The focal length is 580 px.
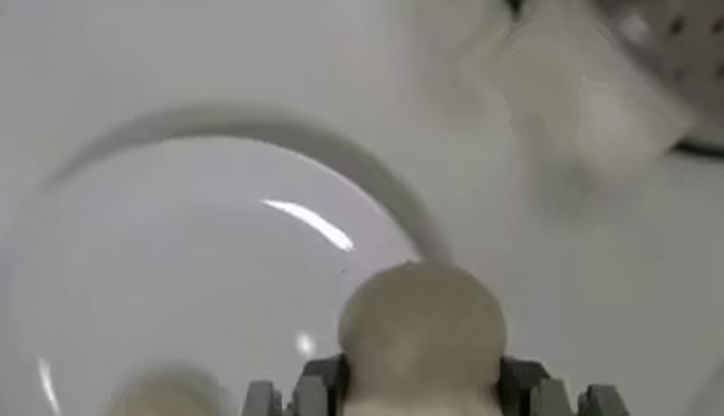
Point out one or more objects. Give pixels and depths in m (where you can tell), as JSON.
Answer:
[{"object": "bun", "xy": [420, 339]}, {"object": "plate", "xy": [177, 261], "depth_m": 0.394}]

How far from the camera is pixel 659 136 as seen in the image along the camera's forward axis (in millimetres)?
216

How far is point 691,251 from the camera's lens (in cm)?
43.3

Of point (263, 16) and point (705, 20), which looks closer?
point (705, 20)

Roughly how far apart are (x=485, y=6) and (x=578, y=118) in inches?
8.38

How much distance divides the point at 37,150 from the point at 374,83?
0.223 m

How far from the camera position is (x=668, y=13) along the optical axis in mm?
285

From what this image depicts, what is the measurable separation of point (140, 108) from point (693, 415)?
47.5 cm

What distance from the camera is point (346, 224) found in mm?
392

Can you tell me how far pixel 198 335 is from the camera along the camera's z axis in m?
0.400

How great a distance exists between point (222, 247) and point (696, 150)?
29.0 cm

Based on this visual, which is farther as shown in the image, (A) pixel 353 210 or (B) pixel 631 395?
(B) pixel 631 395

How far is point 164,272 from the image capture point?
0.393m

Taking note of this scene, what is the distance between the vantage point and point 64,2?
1.243ft

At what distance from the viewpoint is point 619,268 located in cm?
42.8

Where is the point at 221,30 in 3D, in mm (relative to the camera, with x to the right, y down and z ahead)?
(-92, -116, 390)

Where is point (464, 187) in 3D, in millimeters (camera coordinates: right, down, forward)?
(74, -14, 412)

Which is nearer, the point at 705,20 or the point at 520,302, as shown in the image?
the point at 705,20
